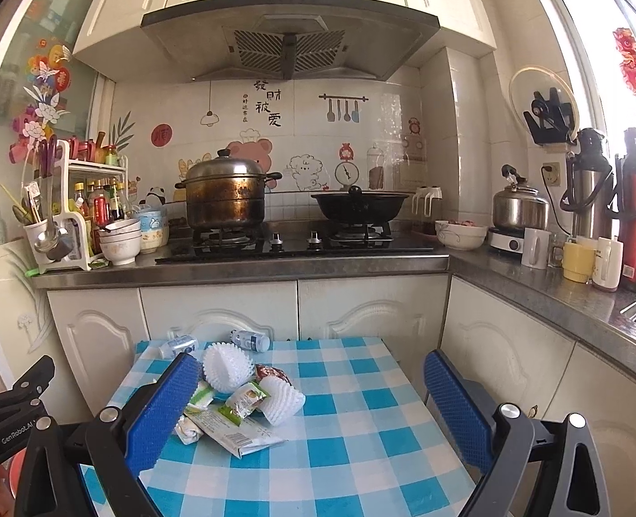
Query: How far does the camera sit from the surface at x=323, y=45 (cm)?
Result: About 77.2 centimeters
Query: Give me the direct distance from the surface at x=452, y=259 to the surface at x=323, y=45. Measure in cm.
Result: About 83.8 centimeters
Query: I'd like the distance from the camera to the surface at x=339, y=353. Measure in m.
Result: About 0.613 meters
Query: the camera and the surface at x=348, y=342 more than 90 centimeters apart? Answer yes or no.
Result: No
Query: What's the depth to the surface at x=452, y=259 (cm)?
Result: About 65.3 centimeters
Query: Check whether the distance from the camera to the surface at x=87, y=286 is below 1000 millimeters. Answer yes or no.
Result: Yes
